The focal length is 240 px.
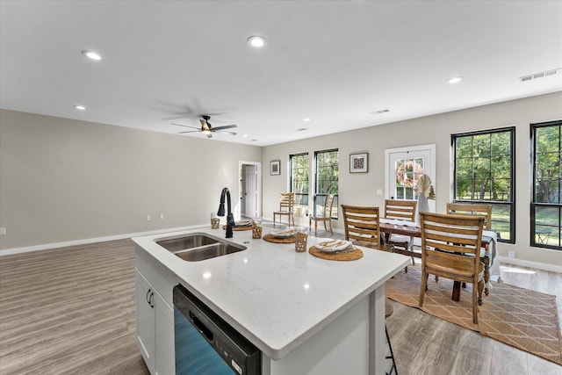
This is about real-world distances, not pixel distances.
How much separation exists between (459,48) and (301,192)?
16.5ft

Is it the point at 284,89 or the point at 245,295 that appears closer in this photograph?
the point at 245,295

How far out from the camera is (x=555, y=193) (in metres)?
3.39

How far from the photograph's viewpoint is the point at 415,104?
388 cm

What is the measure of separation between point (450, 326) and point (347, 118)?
3.63 meters

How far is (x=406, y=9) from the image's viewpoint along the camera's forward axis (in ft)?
5.81

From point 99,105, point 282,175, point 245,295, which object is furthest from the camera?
point 282,175

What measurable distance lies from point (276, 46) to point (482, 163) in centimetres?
399

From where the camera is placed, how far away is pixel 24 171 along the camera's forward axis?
14.0 ft

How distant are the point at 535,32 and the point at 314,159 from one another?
4.72 metres

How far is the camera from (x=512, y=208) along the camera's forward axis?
370 centimetres

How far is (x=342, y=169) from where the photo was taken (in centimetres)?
586

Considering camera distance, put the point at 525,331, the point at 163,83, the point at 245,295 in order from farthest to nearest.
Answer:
the point at 163,83 > the point at 525,331 > the point at 245,295

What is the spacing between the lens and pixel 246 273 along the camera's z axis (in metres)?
1.07

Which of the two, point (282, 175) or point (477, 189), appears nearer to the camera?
point (477, 189)

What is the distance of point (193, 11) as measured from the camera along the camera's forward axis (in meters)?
1.80

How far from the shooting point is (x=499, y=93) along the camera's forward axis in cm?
339

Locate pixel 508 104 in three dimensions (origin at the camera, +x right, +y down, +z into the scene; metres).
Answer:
(3.56, -1.30, 3.71)

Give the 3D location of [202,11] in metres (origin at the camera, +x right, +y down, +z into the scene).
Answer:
(-0.60, -1.34, 1.81)

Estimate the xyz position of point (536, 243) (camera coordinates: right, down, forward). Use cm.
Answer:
(379, 83, 352)

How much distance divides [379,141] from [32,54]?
543cm

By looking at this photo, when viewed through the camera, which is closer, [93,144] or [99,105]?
[99,105]

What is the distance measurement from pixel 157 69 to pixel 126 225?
405 centimetres
